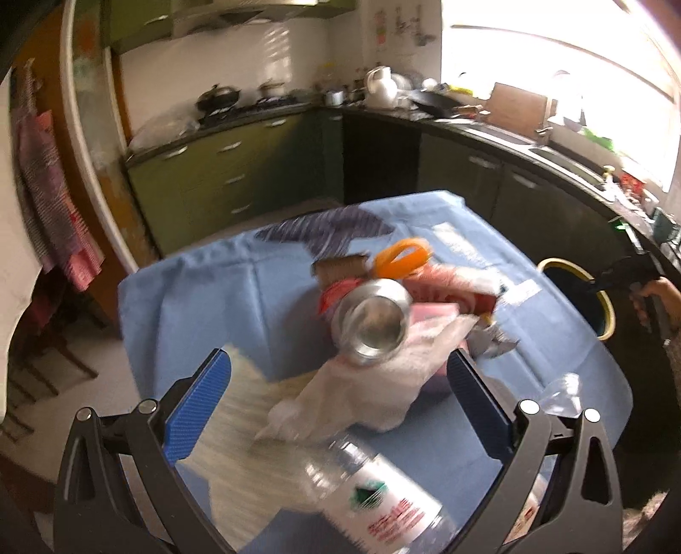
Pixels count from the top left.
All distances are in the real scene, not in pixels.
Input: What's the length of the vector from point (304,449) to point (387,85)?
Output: That's roughly 1487 mm.
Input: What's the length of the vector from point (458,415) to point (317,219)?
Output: That's roughly 362 mm.
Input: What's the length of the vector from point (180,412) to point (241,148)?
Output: That's roughly 1667 mm.
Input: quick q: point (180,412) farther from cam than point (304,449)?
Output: No.
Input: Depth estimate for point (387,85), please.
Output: I'd estimate 1075 mm.
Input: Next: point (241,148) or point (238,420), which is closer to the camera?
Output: Should be point (238,420).
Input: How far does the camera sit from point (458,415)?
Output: Somewhere near 221 mm.
